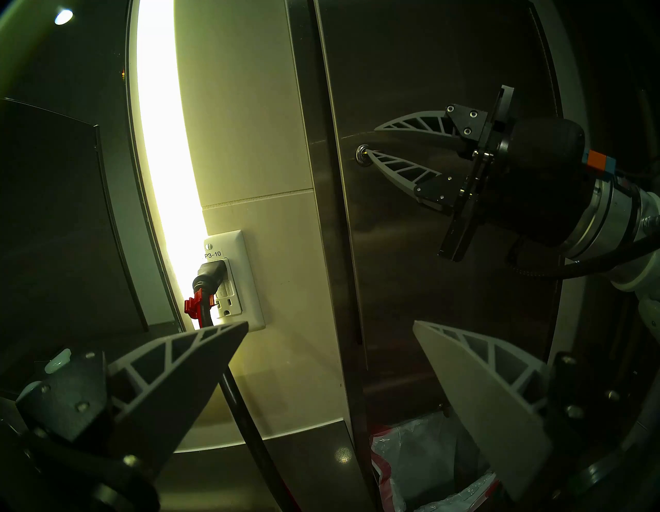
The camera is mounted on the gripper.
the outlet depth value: 272 mm.
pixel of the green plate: No green plate in view.
